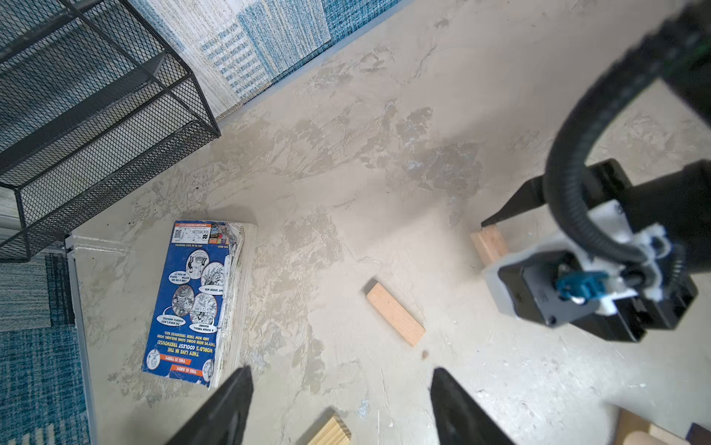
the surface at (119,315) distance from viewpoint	0.39 m
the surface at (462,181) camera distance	0.34 m
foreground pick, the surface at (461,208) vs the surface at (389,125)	the surface at (461,208)
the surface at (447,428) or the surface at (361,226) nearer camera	the surface at (447,428)
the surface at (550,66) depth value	0.35 m
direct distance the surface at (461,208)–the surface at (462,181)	0.04 m
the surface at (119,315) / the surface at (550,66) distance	0.73 m
